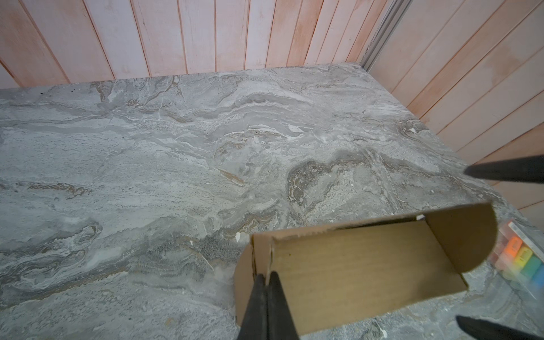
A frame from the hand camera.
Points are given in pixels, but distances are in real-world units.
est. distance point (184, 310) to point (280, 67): 21in.
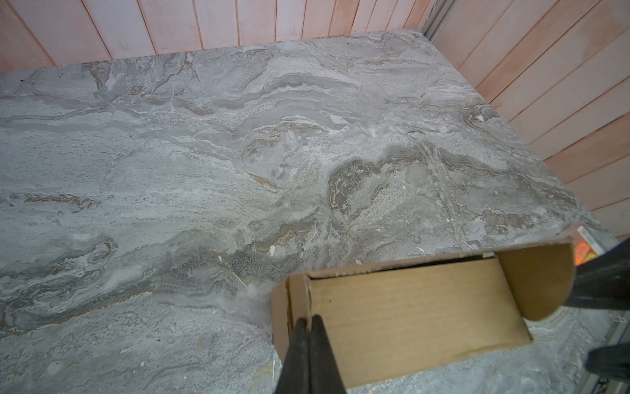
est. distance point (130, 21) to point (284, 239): 15in.
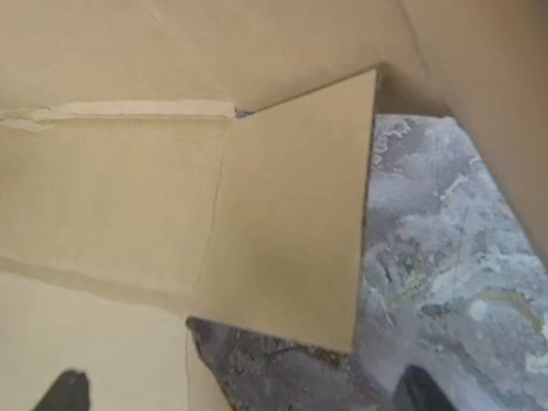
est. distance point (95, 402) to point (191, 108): 3in.
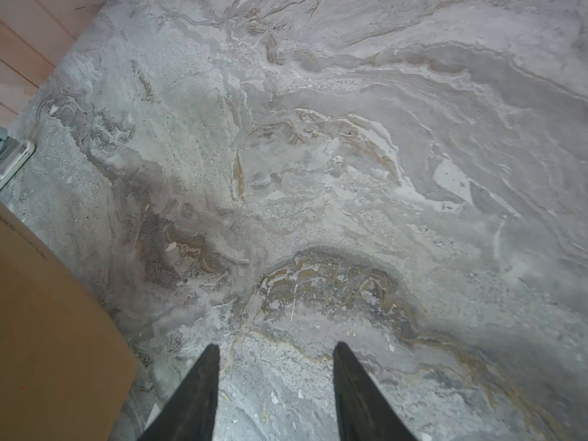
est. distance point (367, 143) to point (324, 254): 4in.
